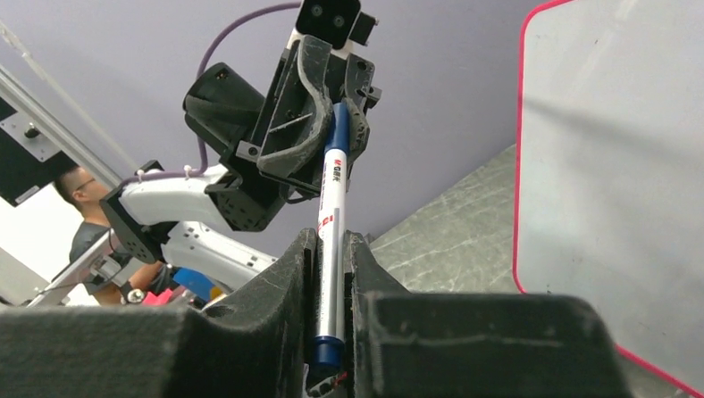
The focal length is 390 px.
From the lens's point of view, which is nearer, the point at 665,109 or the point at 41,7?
the point at 665,109

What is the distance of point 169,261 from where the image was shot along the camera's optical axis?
55.1cm

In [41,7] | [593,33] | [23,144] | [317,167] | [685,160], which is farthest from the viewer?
[23,144]

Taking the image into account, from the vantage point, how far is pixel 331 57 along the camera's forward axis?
27.3cm

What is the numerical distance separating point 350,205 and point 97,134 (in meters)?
0.515

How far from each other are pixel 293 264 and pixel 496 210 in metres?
0.576

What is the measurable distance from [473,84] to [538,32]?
0.362 metres

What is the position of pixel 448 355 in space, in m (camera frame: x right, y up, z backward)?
(0.008, -0.013, -0.032)

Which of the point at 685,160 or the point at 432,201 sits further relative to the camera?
the point at 432,201

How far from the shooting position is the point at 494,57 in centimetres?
70.4

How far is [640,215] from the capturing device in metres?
0.293

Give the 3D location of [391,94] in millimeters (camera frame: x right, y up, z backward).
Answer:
(74, 197, -723)

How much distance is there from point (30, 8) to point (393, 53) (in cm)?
63.8

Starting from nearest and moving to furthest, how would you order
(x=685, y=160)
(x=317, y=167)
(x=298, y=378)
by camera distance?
(x=298, y=378)
(x=317, y=167)
(x=685, y=160)

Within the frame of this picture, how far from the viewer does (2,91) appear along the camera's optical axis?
0.686 m

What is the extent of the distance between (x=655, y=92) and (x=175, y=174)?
1.554ft

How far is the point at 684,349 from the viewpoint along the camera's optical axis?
27.5cm

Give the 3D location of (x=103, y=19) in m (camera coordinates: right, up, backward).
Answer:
(-0.437, 0.316, -0.664)

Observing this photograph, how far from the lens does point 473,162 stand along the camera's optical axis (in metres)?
0.779

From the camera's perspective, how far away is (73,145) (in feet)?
2.369

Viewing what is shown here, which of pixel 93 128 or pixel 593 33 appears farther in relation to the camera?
pixel 93 128

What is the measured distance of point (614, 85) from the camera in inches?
11.86

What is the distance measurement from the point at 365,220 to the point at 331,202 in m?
0.673
